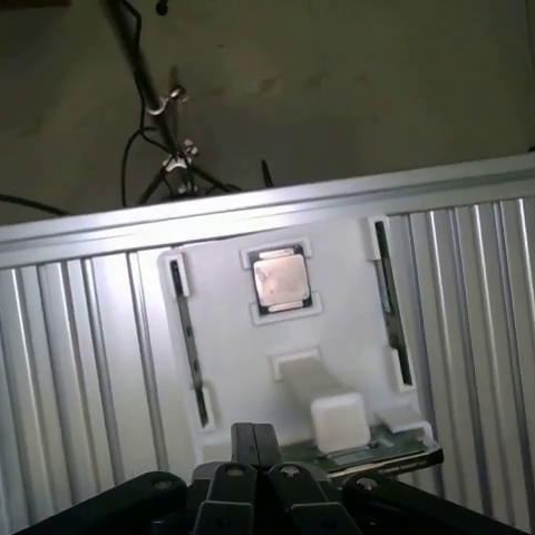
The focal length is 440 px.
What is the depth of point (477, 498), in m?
0.384
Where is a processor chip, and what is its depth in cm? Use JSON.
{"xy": [282, 289], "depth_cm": 35.9}
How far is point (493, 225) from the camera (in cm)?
38.3
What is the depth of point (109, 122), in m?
1.233
